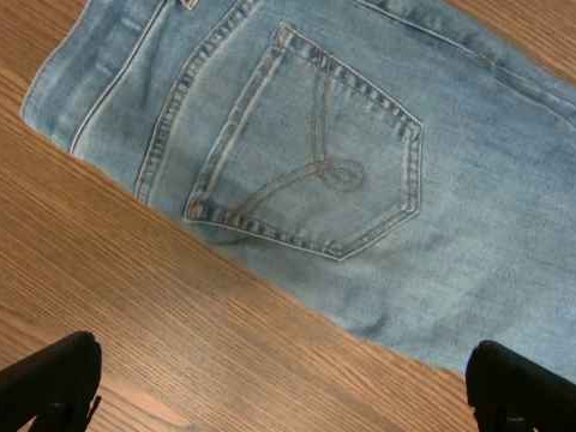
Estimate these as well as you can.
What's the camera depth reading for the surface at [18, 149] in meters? 0.296
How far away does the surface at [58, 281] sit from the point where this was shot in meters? 0.305
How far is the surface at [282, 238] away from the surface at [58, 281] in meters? 0.181
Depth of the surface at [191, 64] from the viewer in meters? 0.283
